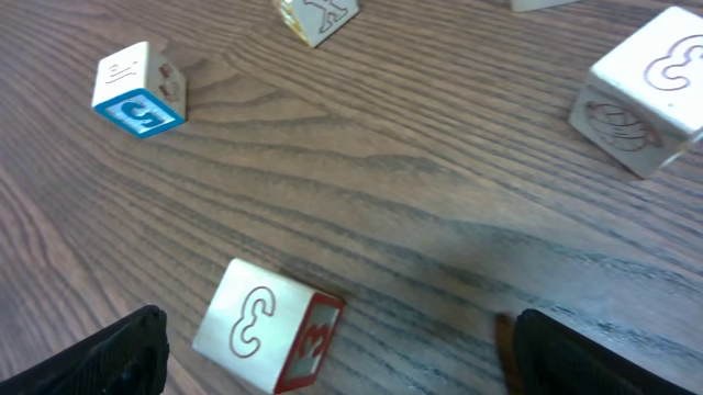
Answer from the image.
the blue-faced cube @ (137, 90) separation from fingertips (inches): 5.6
